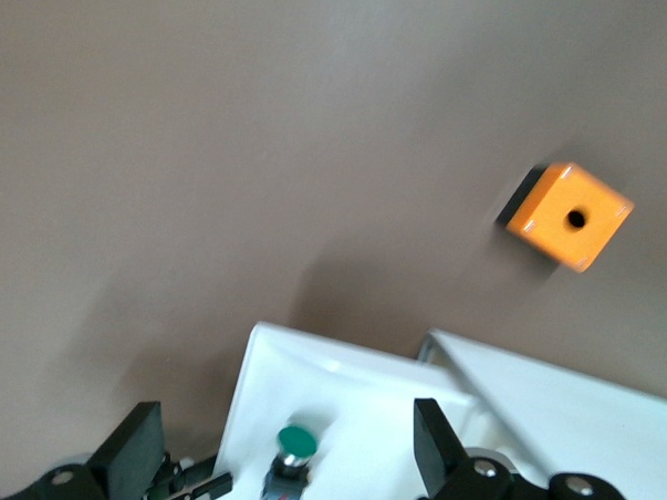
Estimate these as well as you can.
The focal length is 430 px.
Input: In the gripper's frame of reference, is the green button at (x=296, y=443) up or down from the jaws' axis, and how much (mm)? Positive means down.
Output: +135
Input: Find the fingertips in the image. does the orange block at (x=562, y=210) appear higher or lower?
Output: higher
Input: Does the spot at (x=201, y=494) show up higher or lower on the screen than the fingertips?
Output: lower
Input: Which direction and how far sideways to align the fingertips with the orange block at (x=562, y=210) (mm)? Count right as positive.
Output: +244
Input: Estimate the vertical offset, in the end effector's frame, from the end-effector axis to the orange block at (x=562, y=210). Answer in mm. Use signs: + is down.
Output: -70
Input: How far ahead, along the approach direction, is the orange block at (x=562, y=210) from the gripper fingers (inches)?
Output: 10
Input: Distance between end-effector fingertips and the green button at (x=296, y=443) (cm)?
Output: 24
